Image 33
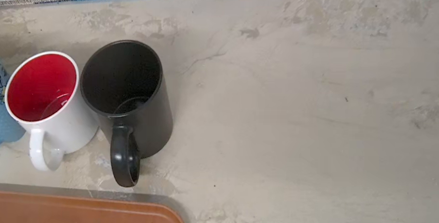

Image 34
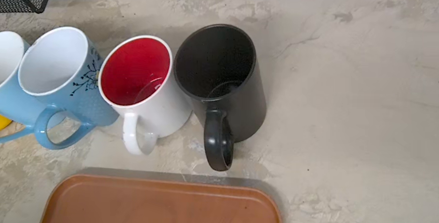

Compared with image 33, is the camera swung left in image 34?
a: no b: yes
b: yes
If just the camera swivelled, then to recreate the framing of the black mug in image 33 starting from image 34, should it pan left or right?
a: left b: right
b: right
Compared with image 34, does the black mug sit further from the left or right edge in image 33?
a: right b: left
a: right
